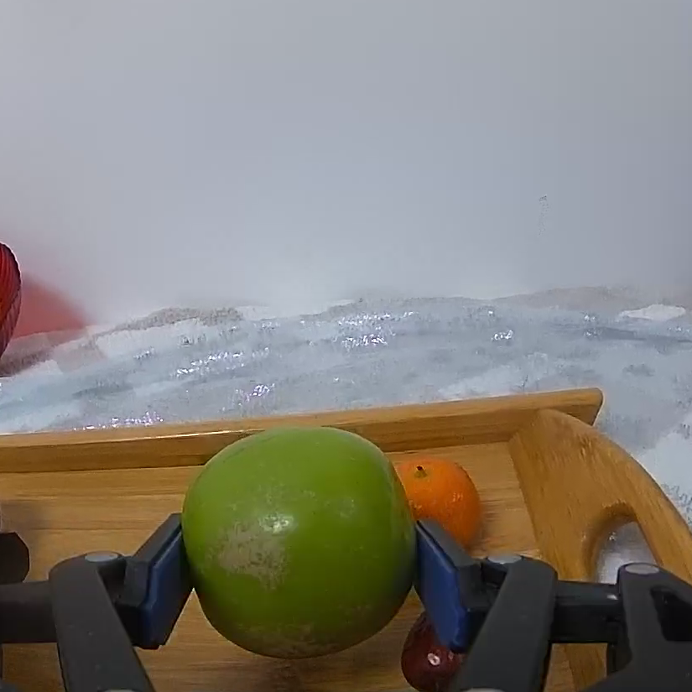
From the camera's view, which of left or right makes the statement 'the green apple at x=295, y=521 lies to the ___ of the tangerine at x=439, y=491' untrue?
Right

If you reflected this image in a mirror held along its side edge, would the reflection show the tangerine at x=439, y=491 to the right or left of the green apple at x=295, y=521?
Left

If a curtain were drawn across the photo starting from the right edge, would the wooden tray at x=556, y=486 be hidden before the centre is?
Yes

